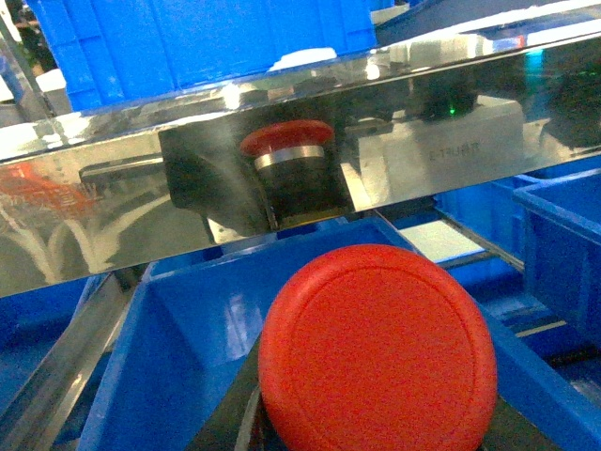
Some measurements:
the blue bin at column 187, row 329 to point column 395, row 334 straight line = 543mm
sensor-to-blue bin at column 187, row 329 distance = 557mm
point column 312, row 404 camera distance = 61mm
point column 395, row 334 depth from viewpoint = 64mm
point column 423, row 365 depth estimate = 63mm
